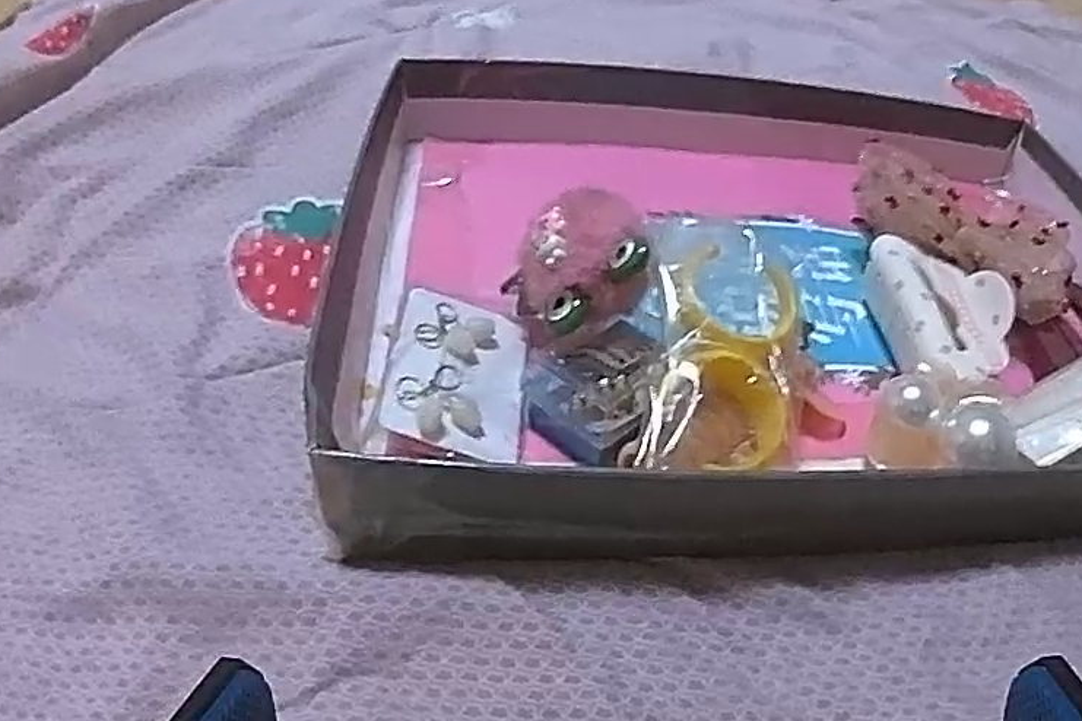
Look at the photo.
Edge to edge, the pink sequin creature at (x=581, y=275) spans 4.4 cm.
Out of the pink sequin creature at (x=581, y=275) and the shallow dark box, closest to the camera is the shallow dark box.
